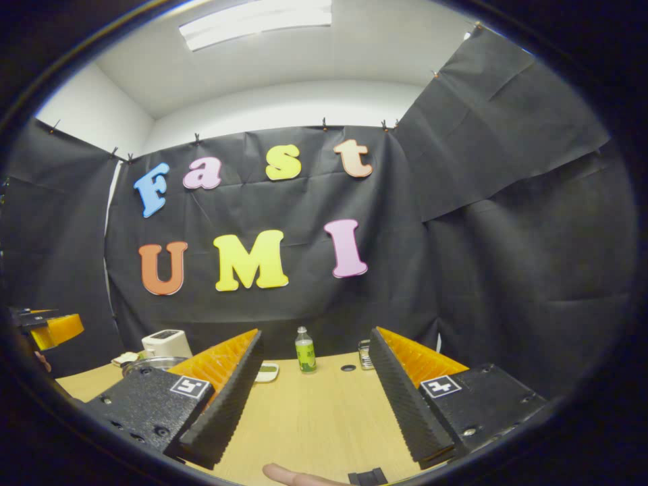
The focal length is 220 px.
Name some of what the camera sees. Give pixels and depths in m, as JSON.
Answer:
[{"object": "green bottle", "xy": [305, 353], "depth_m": 0.655}]

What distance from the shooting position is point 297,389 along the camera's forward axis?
53.7 cm

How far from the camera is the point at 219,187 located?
1.048m

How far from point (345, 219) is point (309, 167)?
393 millimetres

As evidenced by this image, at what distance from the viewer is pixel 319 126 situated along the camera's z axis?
1.207 m

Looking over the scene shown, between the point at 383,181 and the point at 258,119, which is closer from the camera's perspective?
the point at 383,181

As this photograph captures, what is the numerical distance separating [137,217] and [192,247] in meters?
0.396

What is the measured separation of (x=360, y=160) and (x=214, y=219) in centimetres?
86.8

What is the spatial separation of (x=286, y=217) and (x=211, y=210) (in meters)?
0.400

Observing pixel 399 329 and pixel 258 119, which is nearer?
pixel 399 329

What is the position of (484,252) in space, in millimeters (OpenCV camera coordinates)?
(590, 36, 640)

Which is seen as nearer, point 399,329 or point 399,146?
point 399,329

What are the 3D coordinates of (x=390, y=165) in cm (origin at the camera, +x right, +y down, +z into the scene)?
(38.8, -50.7, 114.9)

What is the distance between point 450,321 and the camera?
84.6cm

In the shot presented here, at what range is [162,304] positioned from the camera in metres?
0.842

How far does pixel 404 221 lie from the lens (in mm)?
1073

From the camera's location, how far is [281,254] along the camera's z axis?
1.026m

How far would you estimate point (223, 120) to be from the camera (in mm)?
1448
